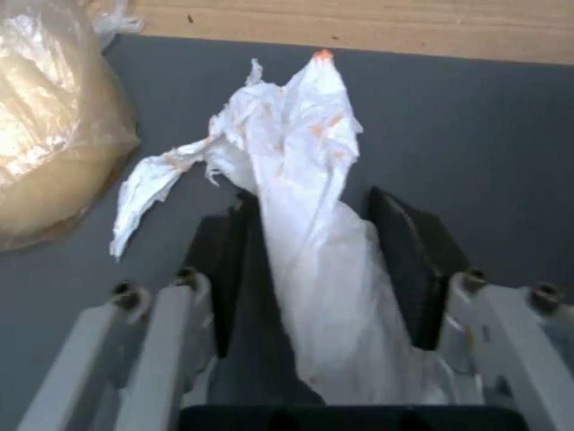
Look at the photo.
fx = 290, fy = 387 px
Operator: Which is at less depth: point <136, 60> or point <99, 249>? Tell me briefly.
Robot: Point <99, 249> is closer.
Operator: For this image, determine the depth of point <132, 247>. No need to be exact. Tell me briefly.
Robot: Looks like 12 centimeters.
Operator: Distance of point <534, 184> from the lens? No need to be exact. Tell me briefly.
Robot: Somewhere near 12 centimeters.
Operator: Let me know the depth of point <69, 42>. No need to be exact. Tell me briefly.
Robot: Point <69, 42> sits about 12 centimeters away.
